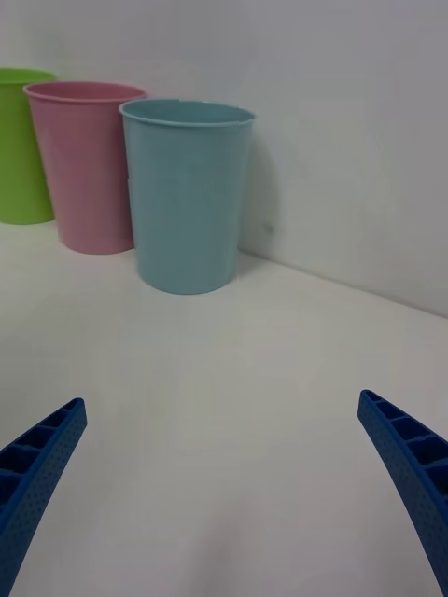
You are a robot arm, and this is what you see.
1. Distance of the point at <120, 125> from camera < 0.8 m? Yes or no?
yes
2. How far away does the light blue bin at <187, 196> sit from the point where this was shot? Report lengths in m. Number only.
0.424
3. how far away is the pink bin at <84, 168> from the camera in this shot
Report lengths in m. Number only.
0.488
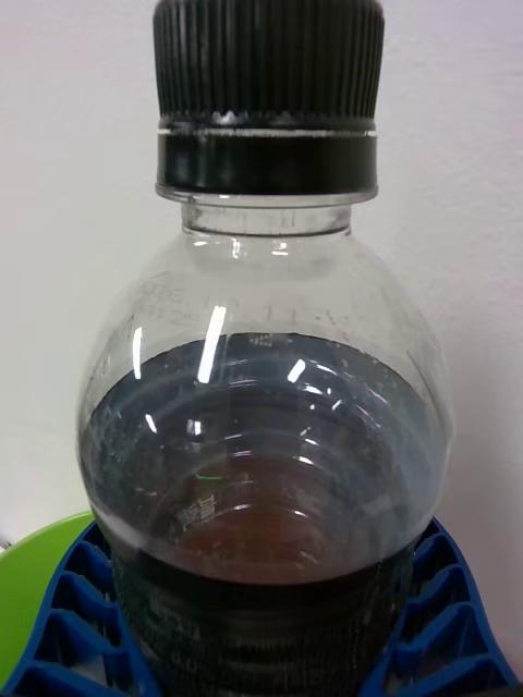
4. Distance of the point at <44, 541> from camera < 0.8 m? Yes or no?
yes
